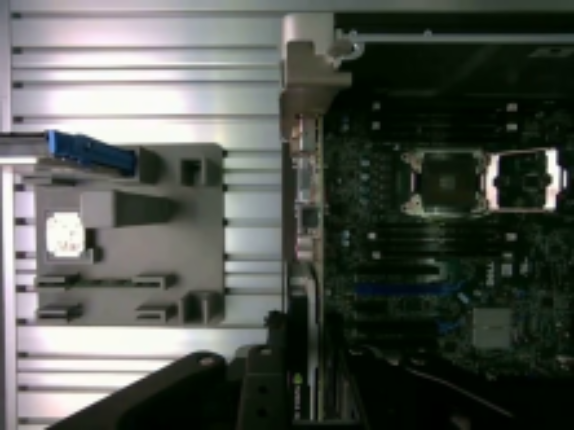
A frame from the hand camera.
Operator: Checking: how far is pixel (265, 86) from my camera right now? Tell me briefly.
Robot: Relative to the camera, pixel (265, 86) sits at a depth of 405 millimeters.
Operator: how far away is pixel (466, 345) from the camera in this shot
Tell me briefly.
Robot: The distance between the lens and pixel (466, 345) is 390 millimeters.
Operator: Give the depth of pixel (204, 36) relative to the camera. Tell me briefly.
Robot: From the viewpoint of this photo, pixel (204, 36) is 404 millimeters away.
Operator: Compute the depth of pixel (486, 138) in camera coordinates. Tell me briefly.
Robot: The camera sees pixel (486, 138) at a depth of 380 millimeters.
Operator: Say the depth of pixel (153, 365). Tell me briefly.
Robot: Pixel (153, 365) sits 416 millimeters from the camera.
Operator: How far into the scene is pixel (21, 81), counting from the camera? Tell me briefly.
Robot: The distance from the camera to pixel (21, 81) is 412 millimeters.
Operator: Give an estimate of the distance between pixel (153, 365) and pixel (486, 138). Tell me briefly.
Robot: Straight-line distance, pixel (153, 365) to pixel (486, 138): 458 millimeters.
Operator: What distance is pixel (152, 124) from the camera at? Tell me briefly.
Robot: Measured from the camera, pixel (152, 124) is 409 millimeters away.
